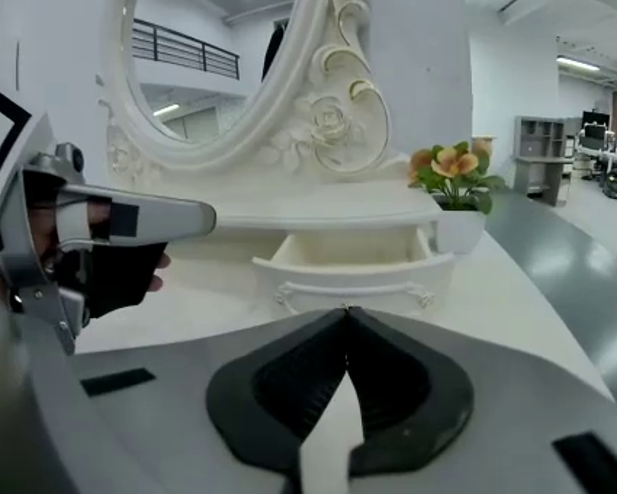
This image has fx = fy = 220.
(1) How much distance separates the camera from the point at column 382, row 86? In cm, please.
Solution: Around 25.8 centimetres.
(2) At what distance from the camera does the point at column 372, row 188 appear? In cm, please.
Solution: Around 27.9 centimetres.
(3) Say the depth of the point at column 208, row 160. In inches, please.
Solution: Around 13.9 inches.
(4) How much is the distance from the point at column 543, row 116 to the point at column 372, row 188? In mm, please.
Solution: Around 4111 millimetres.
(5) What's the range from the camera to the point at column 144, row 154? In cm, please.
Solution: Around 38.5 centimetres.
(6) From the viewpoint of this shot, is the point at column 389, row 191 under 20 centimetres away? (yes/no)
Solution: No.
